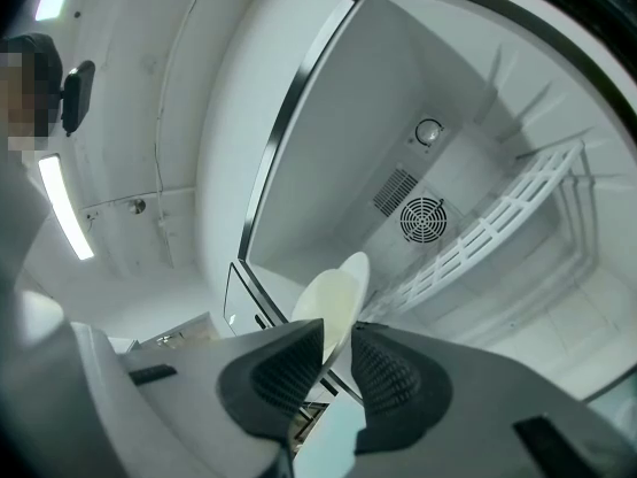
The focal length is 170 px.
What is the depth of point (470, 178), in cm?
23.4
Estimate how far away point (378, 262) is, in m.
0.370
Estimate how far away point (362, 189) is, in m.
0.343
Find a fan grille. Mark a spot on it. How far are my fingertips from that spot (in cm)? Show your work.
Where the fingertips would meet: pixel (325, 316), depth ≈ 10.7 cm
Fan grille: pixel (422, 221), depth ≈ 29.0 cm
Forward = object depth - fingertip depth = 29.0 - 10.7 = 18.3 cm
Right of the fingertips ≈ 16.1 cm
Down from the fingertips ≈ -7.8 cm
Straight-line distance = √(forward² + right² + down²) = √(18.3² + 16.1² + (-7.8)²) = 25.6 cm
